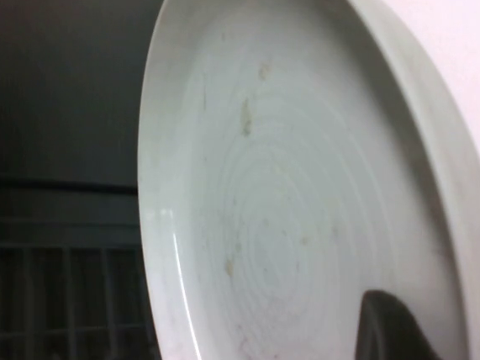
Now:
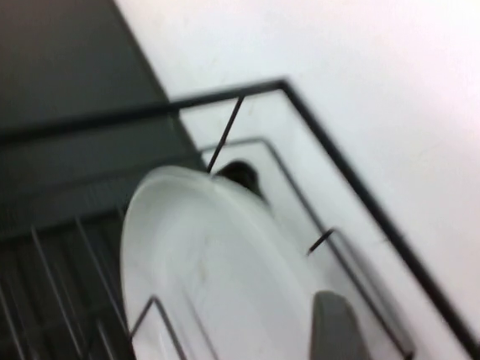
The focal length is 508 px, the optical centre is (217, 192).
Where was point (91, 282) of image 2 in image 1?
[136, 302]
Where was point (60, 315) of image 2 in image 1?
[108, 322]
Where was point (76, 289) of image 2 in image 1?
[124, 305]
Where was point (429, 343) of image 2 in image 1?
out of view
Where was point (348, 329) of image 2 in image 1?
on the gripper
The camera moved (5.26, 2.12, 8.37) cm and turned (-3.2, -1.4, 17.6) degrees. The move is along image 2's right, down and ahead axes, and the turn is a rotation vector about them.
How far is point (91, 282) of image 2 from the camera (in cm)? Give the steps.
Same point in image 1: (136, 302)
Lens distortion: small
Corrected for the turn = (136, 302) rotated by (3.2, 1.4, -17.6) degrees = (182, 290)
Shift in x = 182 - 91 = 91 px
Pixels from centre = 182 - 217 = -35 px
Depth = (focal length * move right - pixels from centre * move ahead) / shift = (508 * 5.26 - (-35) * 8.37) / 91 = (2672.08 - (-292.95)) / 91 = 2965.03 / 91 = 32.6 cm
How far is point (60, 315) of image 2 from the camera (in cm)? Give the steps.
Same point in image 1: (108, 322)
Lens distortion: small
Corrected for the turn = (108, 322) rotated by (3.2, 1.4, -17.6) degrees = (161, 317)
Shift in x = 161 - 60 = 101 px
Pixels from centre = 161 - 217 = -56 px
Depth = (focal length * move right - pixels from centre * move ahead) / shift = (508 * 5.26 - (-56) * 8.37) / 101 = (2672.08 - (-468.72)) / 101 = 3140.8 / 101 = 31.1 cm
